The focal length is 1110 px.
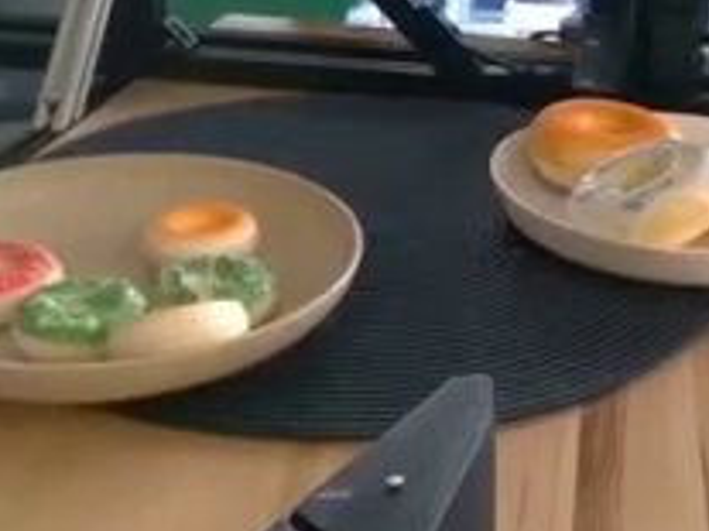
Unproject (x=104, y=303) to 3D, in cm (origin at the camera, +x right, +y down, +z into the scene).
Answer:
(-8.9, 1.4, 43.1)

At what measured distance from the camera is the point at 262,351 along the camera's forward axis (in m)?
0.413

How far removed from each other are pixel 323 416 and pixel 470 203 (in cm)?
20.4

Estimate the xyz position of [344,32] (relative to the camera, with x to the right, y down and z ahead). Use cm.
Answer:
(-0.5, -17.2, 82.9)

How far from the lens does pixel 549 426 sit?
0.404 metres

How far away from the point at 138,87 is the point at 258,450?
1.367ft

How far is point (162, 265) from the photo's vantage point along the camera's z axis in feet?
1.599

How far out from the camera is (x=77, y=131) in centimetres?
68.2

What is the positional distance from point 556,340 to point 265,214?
14.8cm

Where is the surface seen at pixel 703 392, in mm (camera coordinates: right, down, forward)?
(137, 50, 423)

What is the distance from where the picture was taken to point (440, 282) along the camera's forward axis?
0.503 m

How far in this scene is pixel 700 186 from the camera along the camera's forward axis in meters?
0.487

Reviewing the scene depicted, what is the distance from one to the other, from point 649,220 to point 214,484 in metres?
0.224

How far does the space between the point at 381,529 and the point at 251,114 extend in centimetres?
64.0

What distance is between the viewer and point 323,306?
1.402ft

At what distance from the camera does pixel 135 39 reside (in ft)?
2.494

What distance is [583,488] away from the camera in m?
0.372
